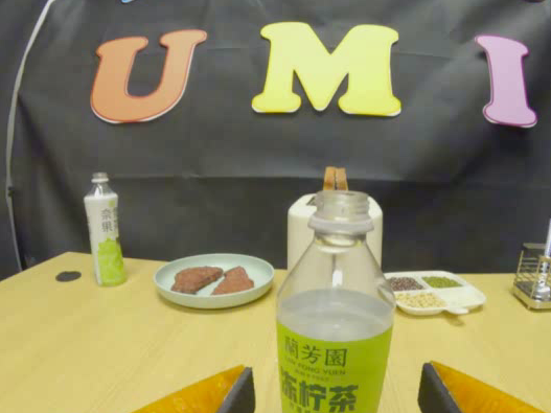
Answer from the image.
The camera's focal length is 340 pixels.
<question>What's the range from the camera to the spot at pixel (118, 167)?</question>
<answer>74.6 cm</answer>
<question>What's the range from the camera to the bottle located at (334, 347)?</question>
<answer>13.6 cm</answer>
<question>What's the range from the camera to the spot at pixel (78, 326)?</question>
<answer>37.6 cm</answer>
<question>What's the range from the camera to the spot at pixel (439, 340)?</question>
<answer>33.1 cm</answer>
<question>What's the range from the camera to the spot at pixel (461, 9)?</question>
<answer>63.9 cm</answer>
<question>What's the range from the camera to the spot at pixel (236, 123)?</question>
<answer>72.9 cm</answer>
